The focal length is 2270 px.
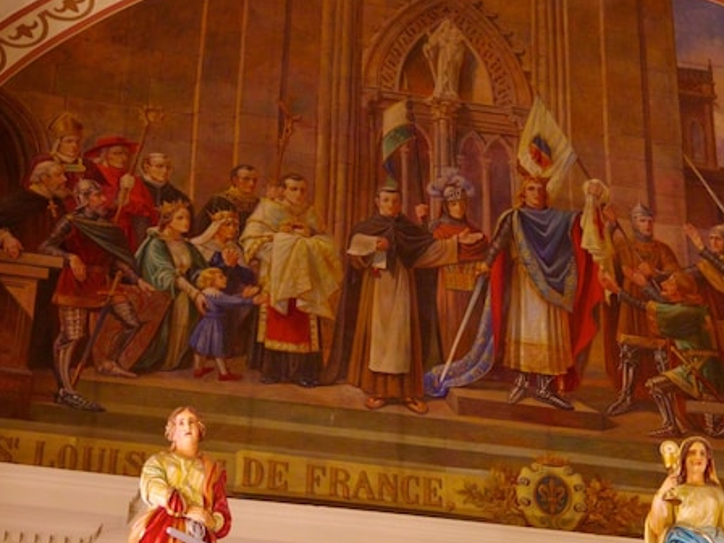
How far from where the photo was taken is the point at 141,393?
44.7 feet

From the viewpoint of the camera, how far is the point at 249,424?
44.7 ft

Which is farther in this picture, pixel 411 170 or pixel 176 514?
pixel 411 170

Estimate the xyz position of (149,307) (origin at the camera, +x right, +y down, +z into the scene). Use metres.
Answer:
(-1.29, 0.22, 13.97)

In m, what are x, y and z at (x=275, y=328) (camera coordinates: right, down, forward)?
(-0.53, 0.35, 14.03)

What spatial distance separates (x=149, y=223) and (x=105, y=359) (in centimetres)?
104

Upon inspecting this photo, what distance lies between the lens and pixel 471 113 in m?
15.2

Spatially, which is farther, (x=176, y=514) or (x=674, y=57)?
(x=674, y=57)

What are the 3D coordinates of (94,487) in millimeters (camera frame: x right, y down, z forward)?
(-1481, 1198, 12690)

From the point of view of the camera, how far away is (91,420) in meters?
13.4

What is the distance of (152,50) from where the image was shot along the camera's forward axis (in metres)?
15.1

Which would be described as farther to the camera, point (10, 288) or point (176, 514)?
point (10, 288)

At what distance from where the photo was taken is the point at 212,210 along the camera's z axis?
1445cm

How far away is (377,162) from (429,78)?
2.70 feet

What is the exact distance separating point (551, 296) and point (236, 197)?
2.10 metres

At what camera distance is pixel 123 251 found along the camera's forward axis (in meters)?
14.1

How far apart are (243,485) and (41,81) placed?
3.22m

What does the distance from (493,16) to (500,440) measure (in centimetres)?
337

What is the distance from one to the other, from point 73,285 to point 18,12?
2081 mm

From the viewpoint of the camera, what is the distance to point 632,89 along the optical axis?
1552cm

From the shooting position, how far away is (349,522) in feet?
42.5
